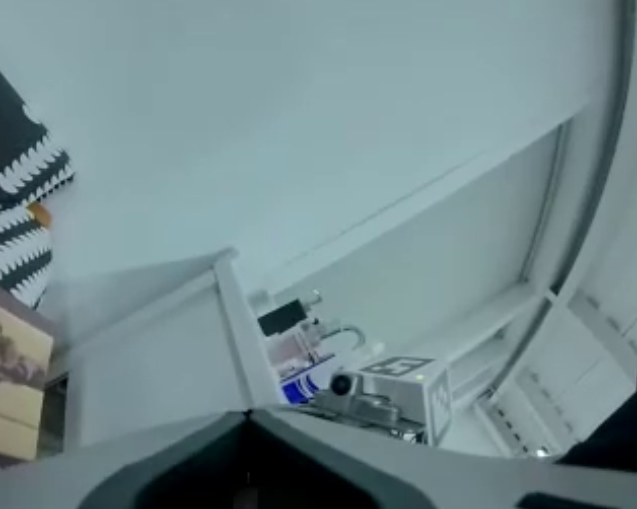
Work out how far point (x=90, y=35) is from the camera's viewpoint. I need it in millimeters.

363 mm

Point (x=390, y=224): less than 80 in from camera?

Yes

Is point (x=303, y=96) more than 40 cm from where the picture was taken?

Yes

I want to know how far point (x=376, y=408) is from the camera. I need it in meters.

0.198 m

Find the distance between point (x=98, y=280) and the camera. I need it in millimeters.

639 mm

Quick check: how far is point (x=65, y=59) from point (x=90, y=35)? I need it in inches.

2.4 in

